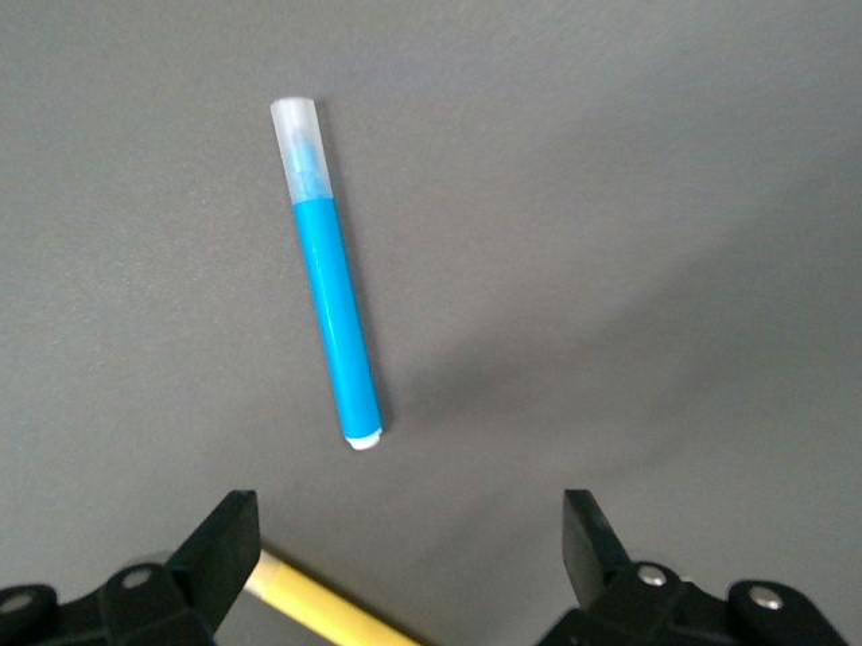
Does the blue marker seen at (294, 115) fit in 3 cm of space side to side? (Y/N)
Y

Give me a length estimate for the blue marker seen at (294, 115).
13.1 cm

